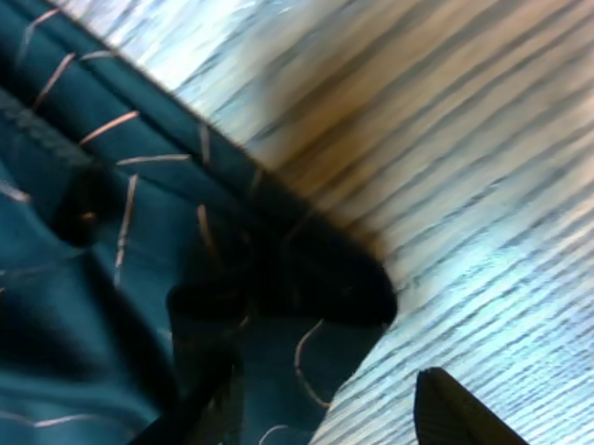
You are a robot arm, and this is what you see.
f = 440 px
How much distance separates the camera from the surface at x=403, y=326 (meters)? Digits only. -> 0.109
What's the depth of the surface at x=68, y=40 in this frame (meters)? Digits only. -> 0.090
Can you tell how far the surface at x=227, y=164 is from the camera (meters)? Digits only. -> 0.097
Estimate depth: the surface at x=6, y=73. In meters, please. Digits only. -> 0.094
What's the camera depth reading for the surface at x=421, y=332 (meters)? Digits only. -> 0.110
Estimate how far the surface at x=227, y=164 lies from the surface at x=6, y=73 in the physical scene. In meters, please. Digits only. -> 0.048
